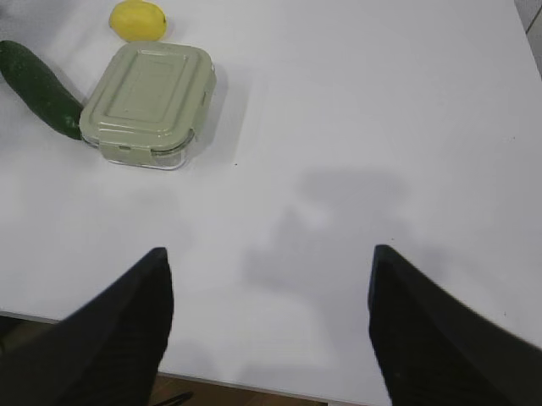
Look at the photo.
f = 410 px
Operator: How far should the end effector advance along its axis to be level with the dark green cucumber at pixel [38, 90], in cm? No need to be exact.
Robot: Roughly 32 cm
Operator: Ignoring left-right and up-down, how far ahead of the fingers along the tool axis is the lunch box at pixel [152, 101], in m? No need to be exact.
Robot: Roughly 0.28 m
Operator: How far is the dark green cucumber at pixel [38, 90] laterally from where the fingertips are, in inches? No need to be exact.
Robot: 9 in left
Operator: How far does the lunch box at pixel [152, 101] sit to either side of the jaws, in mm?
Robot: 101 mm left
